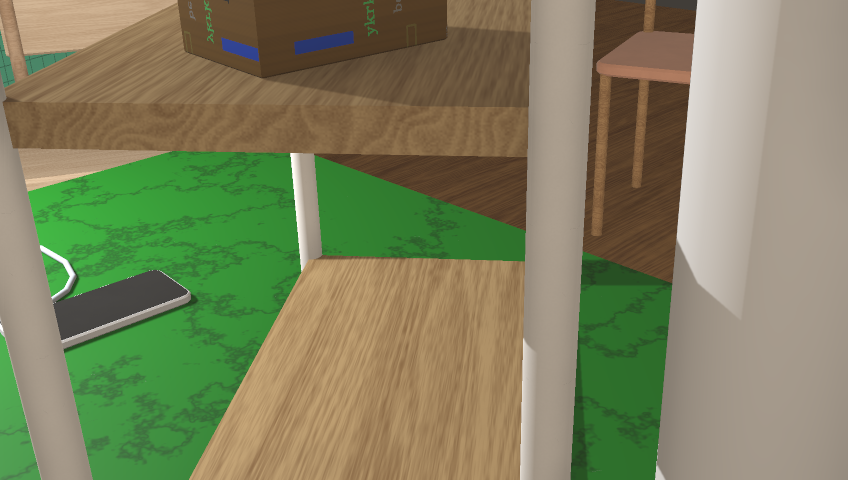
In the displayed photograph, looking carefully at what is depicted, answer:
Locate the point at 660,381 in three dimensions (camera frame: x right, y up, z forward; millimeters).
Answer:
(175, -105, 667)

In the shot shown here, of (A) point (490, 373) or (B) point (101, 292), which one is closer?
(A) point (490, 373)

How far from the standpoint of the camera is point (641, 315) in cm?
75.6

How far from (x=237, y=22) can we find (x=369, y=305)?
1.373 ft

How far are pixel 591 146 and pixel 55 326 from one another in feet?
9.10

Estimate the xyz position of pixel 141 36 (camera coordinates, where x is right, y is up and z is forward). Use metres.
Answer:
(-0.135, 0.097, 0.431)

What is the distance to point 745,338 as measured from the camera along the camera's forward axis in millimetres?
248

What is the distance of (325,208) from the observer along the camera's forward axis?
98.6 centimetres

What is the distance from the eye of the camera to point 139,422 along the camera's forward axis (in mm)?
638

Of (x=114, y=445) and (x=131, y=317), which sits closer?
(x=114, y=445)

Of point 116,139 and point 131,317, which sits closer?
point 116,139

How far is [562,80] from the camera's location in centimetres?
29.3

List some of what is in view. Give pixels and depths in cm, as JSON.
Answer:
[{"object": "phone", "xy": [116, 306], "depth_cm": 77.7}]

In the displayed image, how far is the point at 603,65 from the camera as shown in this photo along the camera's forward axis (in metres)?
2.19

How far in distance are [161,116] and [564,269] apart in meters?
0.16

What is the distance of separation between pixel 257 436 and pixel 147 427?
0.311ft

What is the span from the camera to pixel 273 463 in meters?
0.56

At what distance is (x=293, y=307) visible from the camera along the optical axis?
747mm
